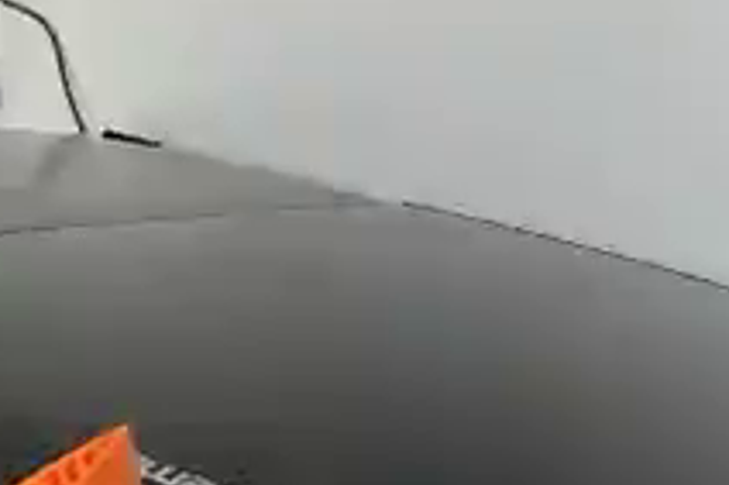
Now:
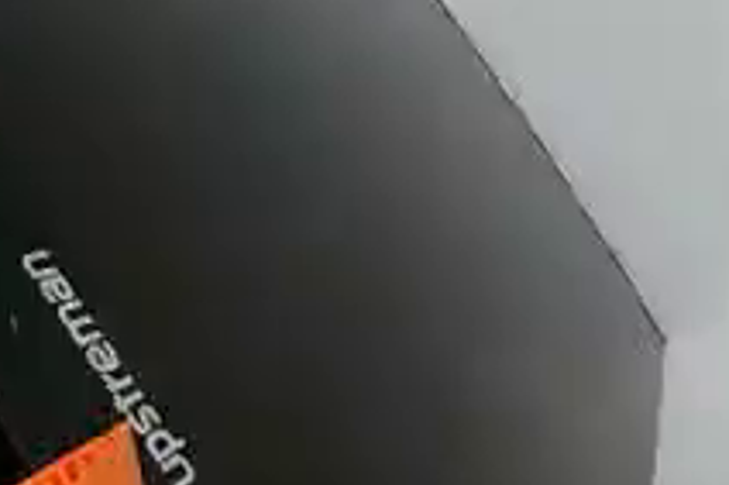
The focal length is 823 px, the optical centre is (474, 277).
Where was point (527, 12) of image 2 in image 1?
[494, 214]
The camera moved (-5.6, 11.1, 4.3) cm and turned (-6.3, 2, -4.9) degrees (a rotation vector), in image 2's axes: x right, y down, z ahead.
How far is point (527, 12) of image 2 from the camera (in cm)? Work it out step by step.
In image 1: (494, 214)
Lens distortion: small
Without the rotation = (494, 214) rotated by (6.3, -2, 4.9) degrees = (475, 123)
Shift in y = 123 − 12 = 111 px
Pixels from centre = 123 − 277 = -154 px
Depth = (focal length × move down − pixels from centre × move ahead) / shift = (823 × 11.1 − (-154) × 4.3) / 111 = (9135.3 − (-662.2)) / 111 = 9797.5 / 111 = 88.3 cm
